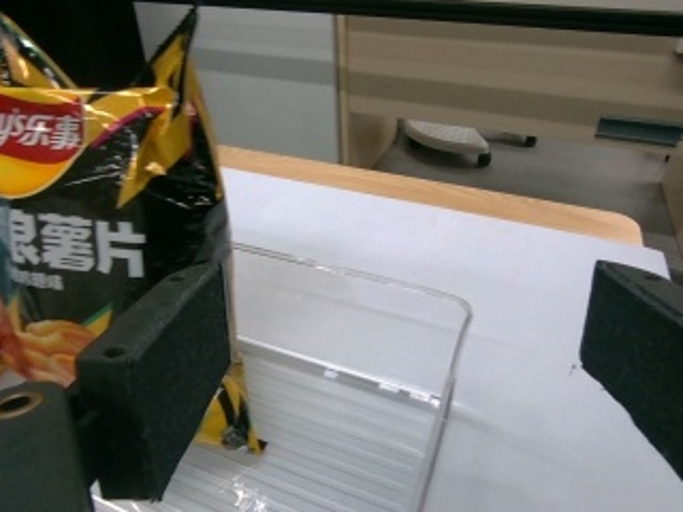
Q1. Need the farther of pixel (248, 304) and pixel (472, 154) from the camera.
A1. pixel (472, 154)

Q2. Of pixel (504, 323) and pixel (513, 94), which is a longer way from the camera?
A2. pixel (513, 94)

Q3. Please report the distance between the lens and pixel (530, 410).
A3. around 26.5 cm

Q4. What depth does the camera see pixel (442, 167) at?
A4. around 192.7 cm

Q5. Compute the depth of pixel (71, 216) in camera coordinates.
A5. around 18.8 cm

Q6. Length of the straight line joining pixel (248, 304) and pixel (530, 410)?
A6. around 20.6 cm

